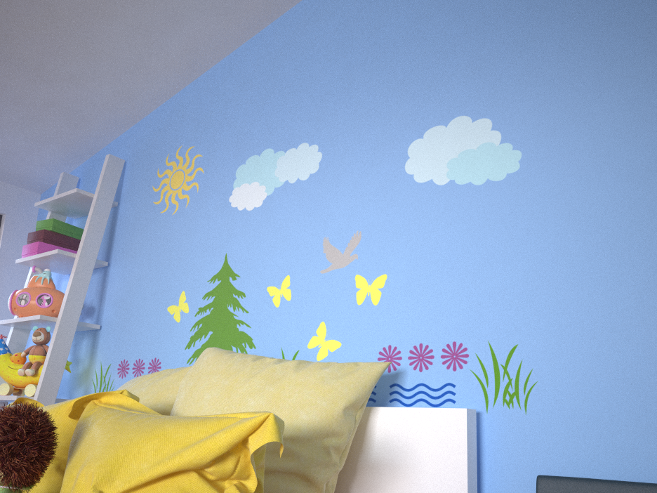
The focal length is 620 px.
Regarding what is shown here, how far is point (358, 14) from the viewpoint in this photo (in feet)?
6.86

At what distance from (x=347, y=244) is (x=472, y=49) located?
0.65 m

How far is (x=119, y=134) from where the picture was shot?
283 centimetres

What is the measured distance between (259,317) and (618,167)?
1142mm

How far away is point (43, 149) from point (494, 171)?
213 centimetres

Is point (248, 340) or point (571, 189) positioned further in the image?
point (248, 340)

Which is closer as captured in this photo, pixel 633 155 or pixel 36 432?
pixel 36 432

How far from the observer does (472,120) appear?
171 centimetres

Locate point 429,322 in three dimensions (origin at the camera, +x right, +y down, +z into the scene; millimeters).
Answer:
(266, 201, 1634)

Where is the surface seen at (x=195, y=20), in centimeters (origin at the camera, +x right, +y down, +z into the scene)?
(-48, -82, 230)

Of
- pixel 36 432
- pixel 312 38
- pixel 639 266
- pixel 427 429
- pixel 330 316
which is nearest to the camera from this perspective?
pixel 36 432

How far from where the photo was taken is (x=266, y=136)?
2222mm

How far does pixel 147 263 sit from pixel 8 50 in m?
0.91

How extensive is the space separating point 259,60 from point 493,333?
140cm

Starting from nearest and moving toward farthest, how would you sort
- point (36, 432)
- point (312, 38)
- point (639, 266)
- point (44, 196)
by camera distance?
point (36, 432), point (639, 266), point (312, 38), point (44, 196)

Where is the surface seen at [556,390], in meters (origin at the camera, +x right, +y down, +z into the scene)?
(0.52, 0.32, 1.39)

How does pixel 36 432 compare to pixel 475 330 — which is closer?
pixel 36 432

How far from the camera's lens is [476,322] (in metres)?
1.55

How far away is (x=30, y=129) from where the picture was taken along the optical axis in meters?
2.72

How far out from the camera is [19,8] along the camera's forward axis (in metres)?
2.14

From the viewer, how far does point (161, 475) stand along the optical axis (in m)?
1.12

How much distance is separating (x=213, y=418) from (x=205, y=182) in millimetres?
1309

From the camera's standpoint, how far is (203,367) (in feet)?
5.53
